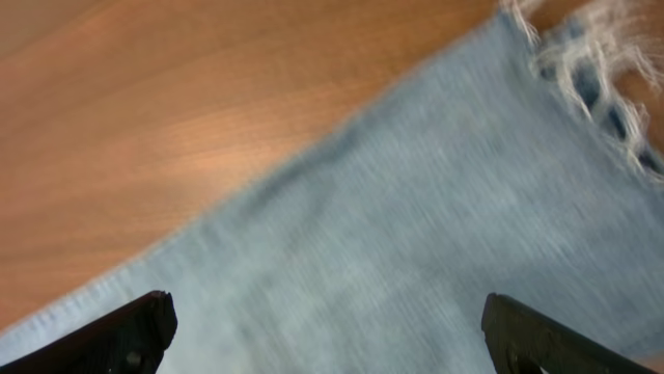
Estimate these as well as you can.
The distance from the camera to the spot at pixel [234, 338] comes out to 210 mm.
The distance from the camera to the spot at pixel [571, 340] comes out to 65 mm.
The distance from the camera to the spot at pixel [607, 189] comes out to 132 mm.
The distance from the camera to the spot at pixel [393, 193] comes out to 172 mm.
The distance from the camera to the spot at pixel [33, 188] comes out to 347 mm.
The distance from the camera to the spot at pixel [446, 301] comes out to 155 mm.
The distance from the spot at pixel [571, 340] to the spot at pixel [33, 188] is 454 mm.
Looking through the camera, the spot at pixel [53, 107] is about 342 mm away.
